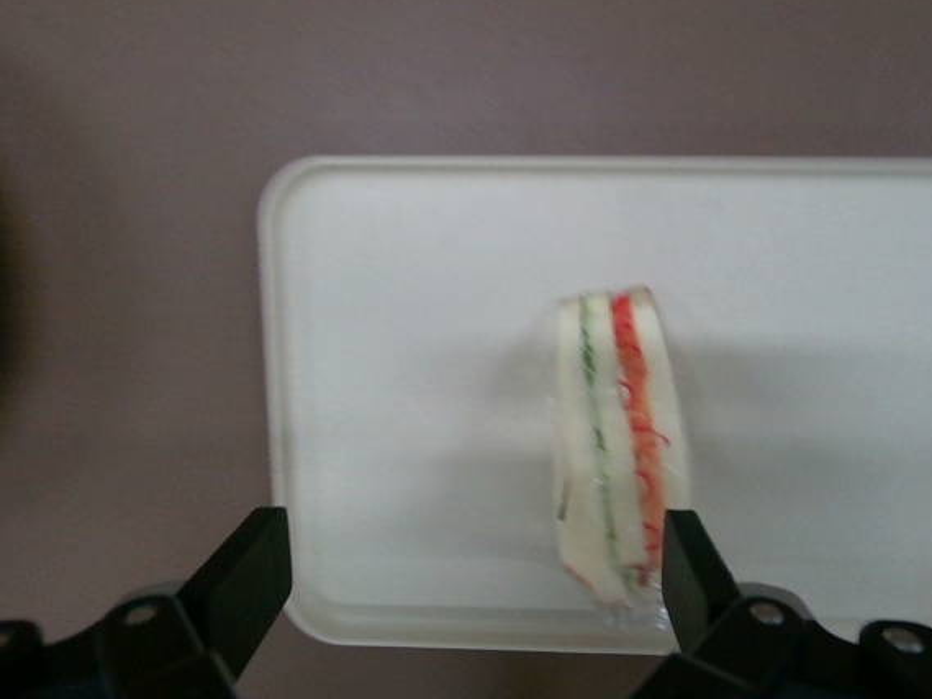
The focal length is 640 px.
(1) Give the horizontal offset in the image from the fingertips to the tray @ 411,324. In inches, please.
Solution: left: 1.9 in
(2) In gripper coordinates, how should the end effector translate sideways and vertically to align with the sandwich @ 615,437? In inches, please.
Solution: right: 2.1 in / down: 1.0 in
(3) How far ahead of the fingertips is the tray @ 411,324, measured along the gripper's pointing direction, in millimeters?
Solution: 176 mm
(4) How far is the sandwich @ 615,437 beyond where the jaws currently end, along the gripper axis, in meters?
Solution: 0.125 m
